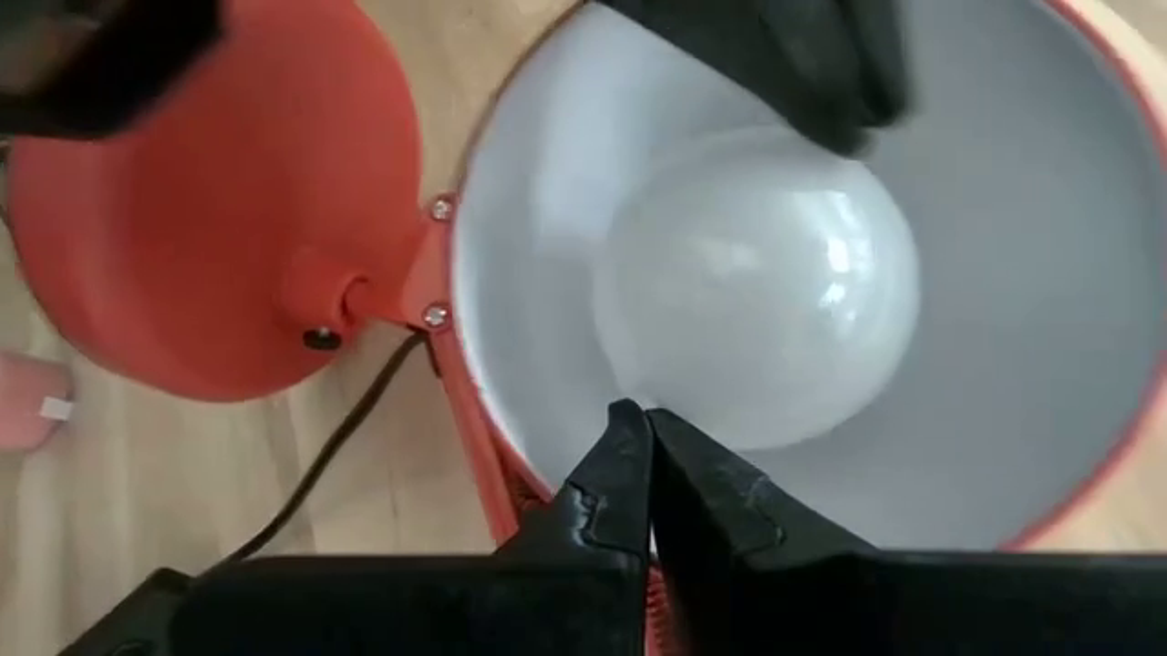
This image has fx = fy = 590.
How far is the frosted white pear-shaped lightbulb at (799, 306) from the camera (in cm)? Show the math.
True span: about 7.4 cm
Endpoints: (620, 214), (900, 359)
Apparent span = sqrt((900 - 620)^2 + (359 - 214)^2) = 315 px
Distance = focal length * true span / apparent span = 590 * 7.4 / 315 = 13.9 cm
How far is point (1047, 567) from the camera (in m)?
0.035
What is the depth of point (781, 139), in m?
0.143
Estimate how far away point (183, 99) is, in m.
0.154
